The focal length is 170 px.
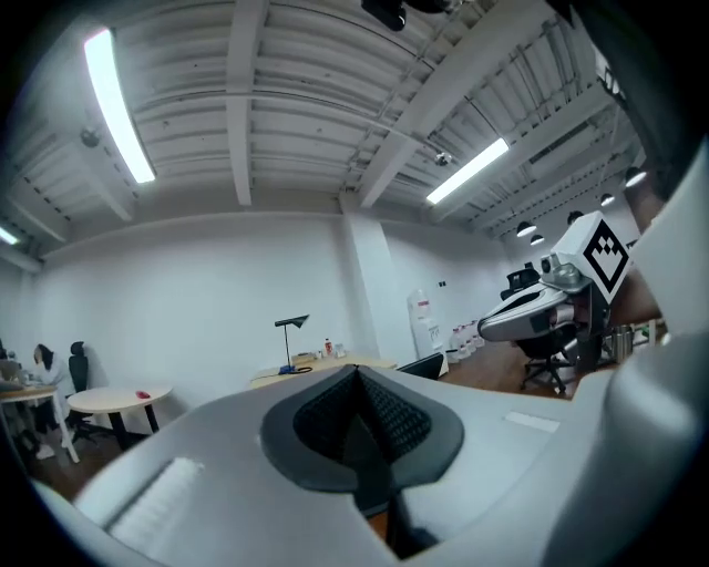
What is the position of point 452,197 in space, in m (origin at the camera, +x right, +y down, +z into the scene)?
(1.971, -1.686, 2.830)

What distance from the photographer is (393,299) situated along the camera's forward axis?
2.19 m

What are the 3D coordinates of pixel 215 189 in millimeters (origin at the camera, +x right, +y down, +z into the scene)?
(-1836, -1226, 1663)

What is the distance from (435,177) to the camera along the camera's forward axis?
94.99 inches

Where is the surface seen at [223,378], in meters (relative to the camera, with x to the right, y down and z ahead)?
(-1.382, 1.023, 1.347)

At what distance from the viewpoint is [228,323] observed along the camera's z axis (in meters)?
1.53

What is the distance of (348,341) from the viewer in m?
2.04

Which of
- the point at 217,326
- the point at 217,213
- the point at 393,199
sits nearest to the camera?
the point at 217,326

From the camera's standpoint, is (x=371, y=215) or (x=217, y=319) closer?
(x=217, y=319)

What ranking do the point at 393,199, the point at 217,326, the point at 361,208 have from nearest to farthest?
the point at 217,326, the point at 361,208, the point at 393,199

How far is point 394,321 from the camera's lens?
2.11 metres

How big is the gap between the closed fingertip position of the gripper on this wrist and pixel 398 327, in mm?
2148

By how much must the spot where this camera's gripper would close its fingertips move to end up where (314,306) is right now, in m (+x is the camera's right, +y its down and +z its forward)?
(-0.491, 0.244, 1.873)

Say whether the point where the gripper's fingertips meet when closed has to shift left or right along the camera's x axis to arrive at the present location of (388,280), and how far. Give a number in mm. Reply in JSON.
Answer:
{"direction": "right", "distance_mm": 462}

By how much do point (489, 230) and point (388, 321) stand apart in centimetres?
599.7

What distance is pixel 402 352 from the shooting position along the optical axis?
202.1 centimetres

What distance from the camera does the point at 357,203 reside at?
2.41 meters

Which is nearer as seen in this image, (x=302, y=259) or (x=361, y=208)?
(x=302, y=259)

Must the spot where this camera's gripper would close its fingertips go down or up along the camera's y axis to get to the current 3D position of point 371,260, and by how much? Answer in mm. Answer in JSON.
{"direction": "up", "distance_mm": 337}

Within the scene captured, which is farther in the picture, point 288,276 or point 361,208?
point 361,208

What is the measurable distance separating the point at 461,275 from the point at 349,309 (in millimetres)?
2907

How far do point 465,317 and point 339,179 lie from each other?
3.60 meters

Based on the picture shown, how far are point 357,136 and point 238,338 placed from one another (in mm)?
2633

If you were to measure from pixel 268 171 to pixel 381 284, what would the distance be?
2072mm

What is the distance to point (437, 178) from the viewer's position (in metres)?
2.44

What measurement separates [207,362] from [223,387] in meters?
0.31

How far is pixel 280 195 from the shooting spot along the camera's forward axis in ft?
6.73
